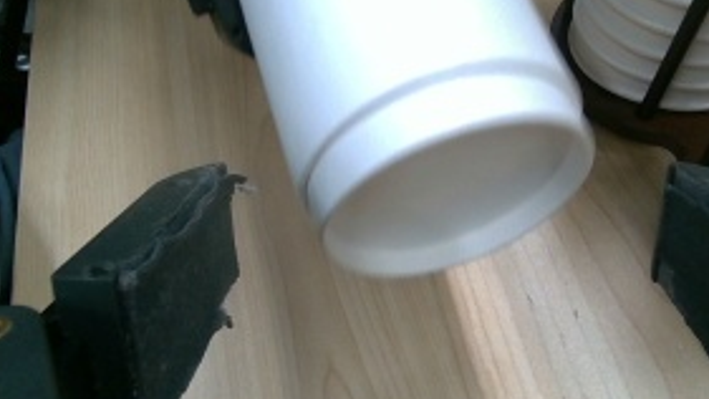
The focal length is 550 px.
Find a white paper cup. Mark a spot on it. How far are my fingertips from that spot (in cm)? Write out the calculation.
Where the fingertips would meet: at (443, 195), depth: about 11.2 cm
White paper cup: at (422, 87), depth: about 9.4 cm
Forward = object depth - fingertip depth = 9.4 - 11.2 = -1.8 cm
Right of the fingertips: about -0.5 cm
Down from the fingertips: about -2.0 cm
Total distance = sqrt(forward^2 + right^2 + down^2) = sqrt((-1.8)^2 + (-0.5)^2 + (-2.0)^2) = 2.7 cm
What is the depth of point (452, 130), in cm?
9.1
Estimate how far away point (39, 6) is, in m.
0.336
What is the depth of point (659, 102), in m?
0.224
